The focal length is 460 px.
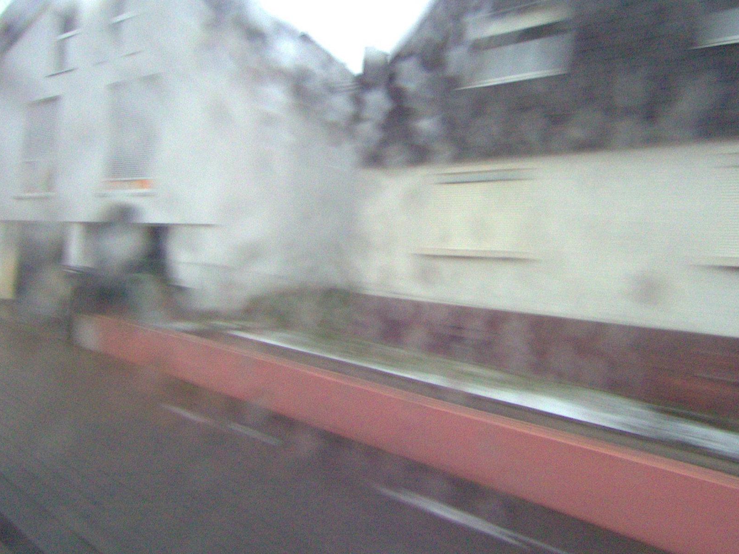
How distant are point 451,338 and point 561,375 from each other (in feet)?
5.56

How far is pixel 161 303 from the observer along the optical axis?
7.48 metres

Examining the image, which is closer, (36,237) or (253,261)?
(253,261)

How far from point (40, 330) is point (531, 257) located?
26.0ft

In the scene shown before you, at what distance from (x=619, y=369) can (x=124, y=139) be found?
9.91 metres

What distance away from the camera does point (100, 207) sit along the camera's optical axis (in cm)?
973

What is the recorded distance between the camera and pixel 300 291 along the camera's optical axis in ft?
33.4

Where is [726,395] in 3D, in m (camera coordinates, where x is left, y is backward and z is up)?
(-3.05, -3.87, -0.98)

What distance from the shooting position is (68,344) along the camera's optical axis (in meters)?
6.48

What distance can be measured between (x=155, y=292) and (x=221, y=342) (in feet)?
7.67

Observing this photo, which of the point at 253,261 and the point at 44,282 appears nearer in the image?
the point at 253,261

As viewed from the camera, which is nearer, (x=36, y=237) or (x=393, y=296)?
(x=393, y=296)

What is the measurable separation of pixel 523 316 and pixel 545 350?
52 cm

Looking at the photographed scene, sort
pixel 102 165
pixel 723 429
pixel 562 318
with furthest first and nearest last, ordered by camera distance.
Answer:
pixel 102 165
pixel 562 318
pixel 723 429

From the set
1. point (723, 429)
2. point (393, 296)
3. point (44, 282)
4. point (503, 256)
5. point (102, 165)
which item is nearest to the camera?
point (723, 429)

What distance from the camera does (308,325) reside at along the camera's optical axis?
327 inches

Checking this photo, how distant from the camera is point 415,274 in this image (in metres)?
7.43

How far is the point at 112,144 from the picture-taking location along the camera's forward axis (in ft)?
32.1

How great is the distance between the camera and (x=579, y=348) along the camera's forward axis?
19.4 feet

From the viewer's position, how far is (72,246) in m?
10.3

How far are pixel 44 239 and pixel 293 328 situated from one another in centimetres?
873

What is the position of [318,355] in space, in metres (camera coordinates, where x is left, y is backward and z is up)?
(0.62, -5.52, -0.92)

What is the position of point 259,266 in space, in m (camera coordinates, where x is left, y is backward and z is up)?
(2.16, -8.99, 0.21)
